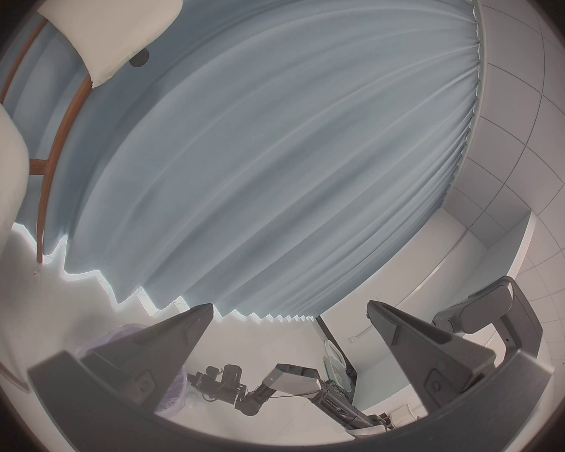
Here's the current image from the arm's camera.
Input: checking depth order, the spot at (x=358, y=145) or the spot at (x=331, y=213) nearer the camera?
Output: the spot at (x=358, y=145)
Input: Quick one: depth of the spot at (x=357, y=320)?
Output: 214 cm
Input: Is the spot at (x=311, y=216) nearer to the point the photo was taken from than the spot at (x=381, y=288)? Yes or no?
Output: yes
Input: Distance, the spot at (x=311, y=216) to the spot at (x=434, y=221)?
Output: 288 cm
